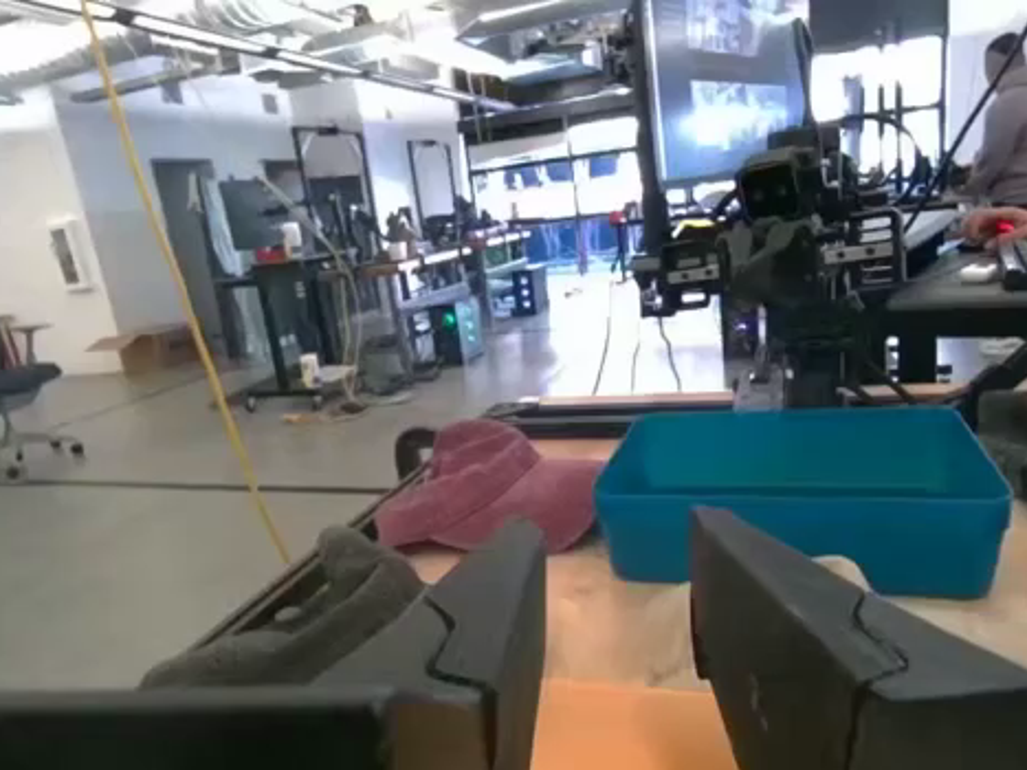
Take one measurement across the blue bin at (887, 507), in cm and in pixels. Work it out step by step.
Actual size ≈ 23.6 cm
Edges: (597, 502), (1010, 502)
Size in the image = 1010 − 597 = 413 px
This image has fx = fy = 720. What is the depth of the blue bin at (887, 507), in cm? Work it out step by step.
Depth = focal length × actual size / size in the image = 720 × 23.6 / 413 = 41.1 cm
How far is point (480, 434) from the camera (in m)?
0.650
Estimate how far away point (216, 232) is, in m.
4.612
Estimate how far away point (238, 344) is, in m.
5.045
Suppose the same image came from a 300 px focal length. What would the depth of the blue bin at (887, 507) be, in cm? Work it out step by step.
Depth = focal length × actual size / size in the image = 300 × 23.6 / 413 = 17.1 cm
